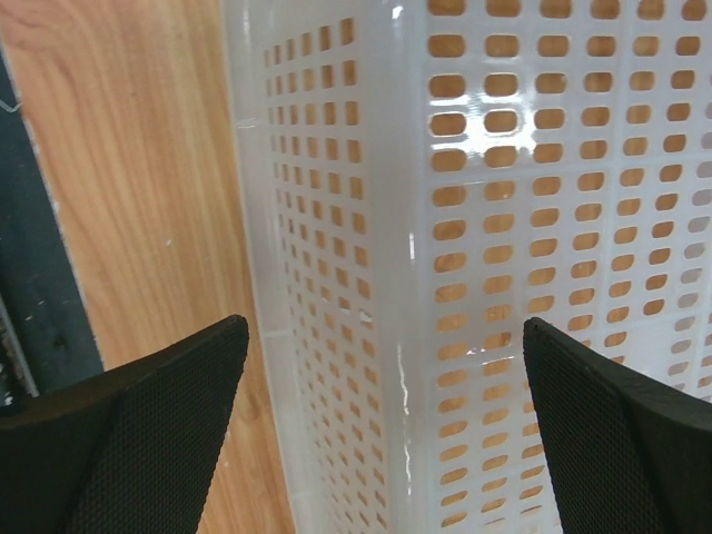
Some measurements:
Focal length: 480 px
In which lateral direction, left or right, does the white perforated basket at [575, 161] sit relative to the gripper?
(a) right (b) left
(a)
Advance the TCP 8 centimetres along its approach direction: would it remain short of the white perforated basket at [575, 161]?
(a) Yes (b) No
(b)
